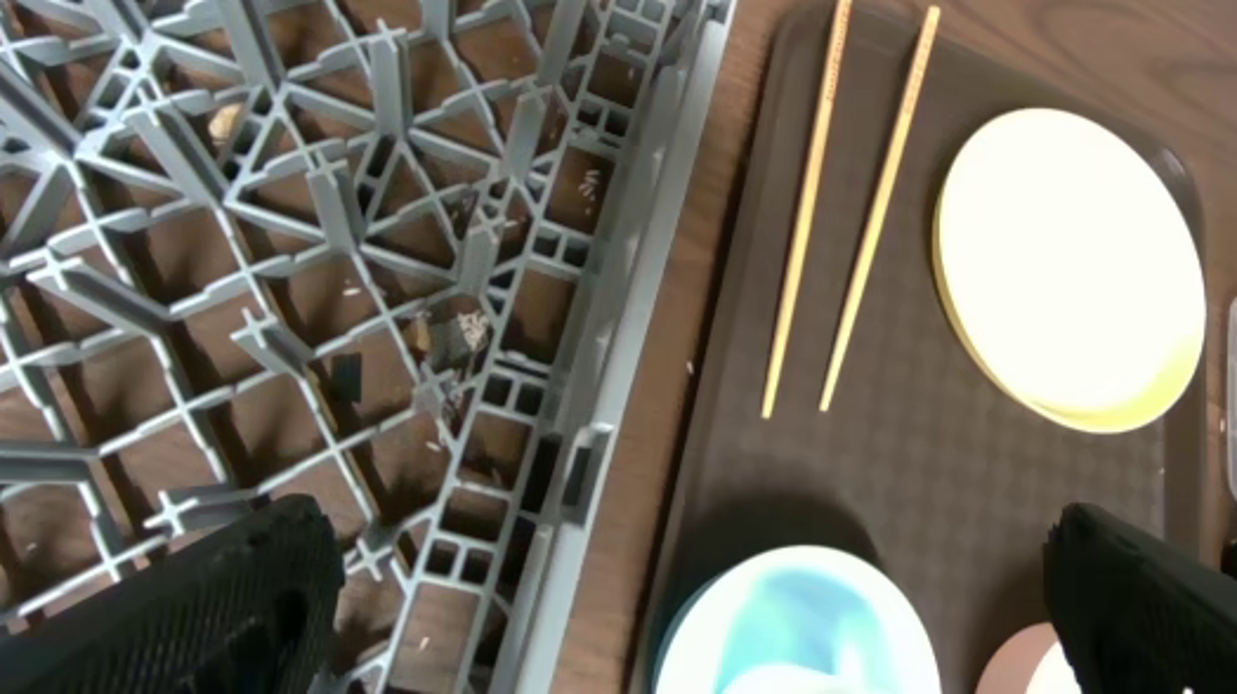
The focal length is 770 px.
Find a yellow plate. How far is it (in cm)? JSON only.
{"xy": [1065, 258], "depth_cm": 44.3}
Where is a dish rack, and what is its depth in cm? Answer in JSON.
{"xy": [324, 67], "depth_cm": 32.2}
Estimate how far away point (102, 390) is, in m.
0.280
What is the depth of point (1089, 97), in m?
0.494
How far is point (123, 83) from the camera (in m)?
0.298
